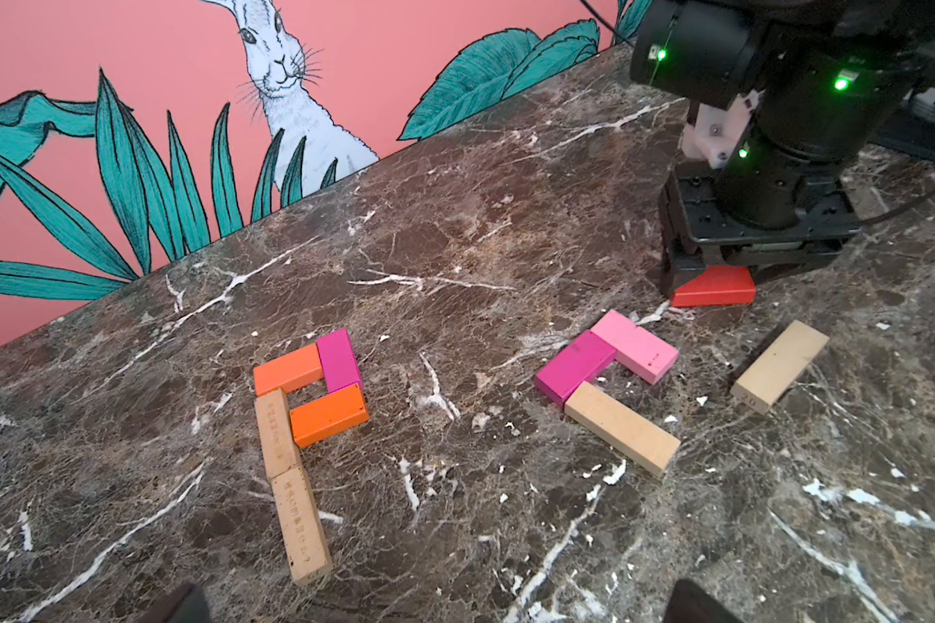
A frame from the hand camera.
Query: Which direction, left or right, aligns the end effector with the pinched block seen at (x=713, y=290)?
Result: I'm going with right.
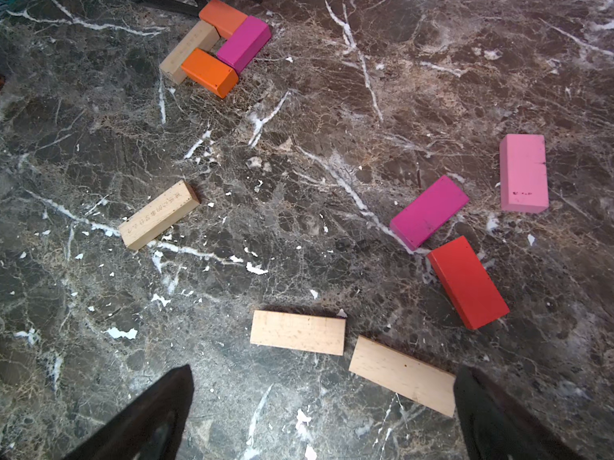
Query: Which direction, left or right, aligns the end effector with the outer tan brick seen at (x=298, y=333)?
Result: I'm going with left.
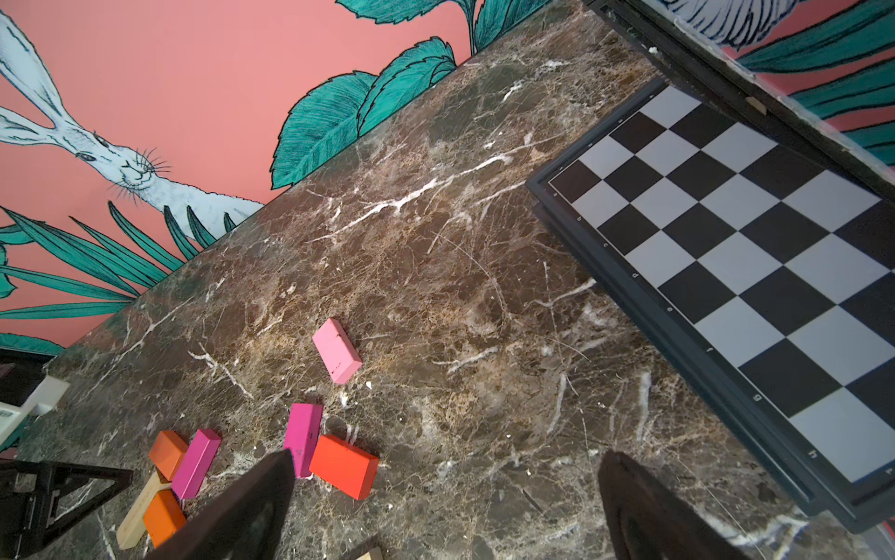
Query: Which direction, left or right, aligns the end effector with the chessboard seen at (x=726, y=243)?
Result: I'm going with right.
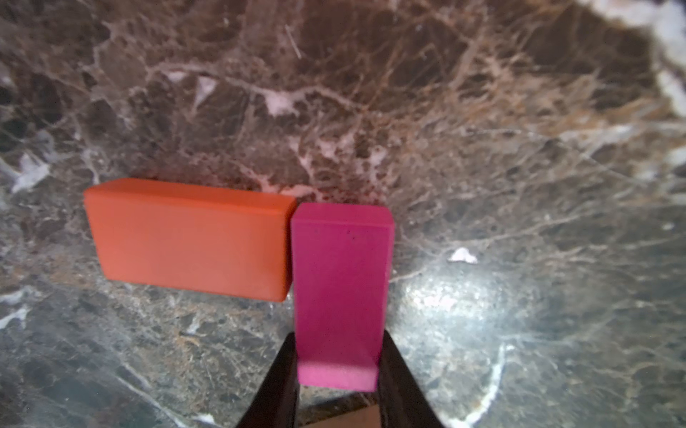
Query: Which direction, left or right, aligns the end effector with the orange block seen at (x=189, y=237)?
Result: I'm going with left.
